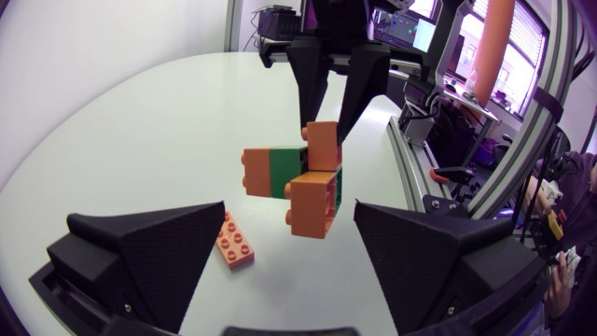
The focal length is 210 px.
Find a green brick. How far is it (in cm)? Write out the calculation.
Position in the image: (286, 157)
Opposite edges: (270, 172), (305, 172)
Span in pixels = 305 - 270 = 35 px
Actual span: about 2.3 cm
Distance = focal length * actual span / span in pixels = 210 * 2.3 / 35 = 13.8 cm
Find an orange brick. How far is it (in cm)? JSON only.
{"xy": [233, 245], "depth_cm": 20.6}
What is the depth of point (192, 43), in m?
0.924
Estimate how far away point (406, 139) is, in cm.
39.7
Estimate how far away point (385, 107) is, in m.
0.626
